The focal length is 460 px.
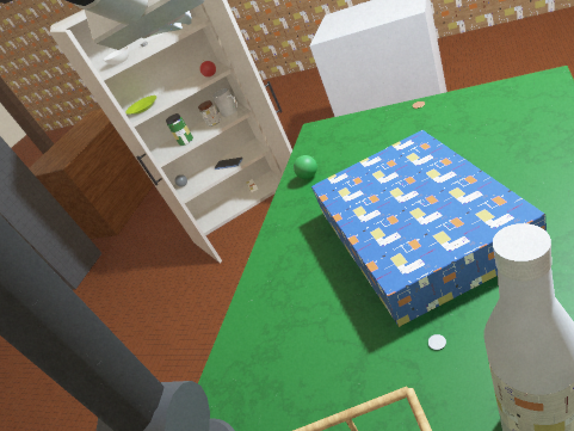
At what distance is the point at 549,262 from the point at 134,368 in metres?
0.304

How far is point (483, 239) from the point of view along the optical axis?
499mm

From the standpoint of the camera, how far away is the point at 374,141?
0.844 metres

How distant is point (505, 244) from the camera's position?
263mm

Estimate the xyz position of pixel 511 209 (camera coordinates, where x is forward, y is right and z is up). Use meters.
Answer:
(0.517, 0.255, 0.007)

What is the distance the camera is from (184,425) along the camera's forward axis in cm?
39.0

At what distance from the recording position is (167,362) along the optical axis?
5.642 ft

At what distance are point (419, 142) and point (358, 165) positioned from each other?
96 millimetres

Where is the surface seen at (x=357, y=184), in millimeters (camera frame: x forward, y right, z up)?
(664, 103, 45)

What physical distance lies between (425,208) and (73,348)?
0.421 meters

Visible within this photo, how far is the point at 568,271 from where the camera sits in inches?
19.46

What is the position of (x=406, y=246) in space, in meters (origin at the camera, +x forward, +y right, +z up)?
(0.535, 0.140, -0.036)

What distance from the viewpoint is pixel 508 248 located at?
0.259m

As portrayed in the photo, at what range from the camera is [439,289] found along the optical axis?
1.669 ft

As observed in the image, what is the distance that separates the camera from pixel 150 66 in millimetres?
2017
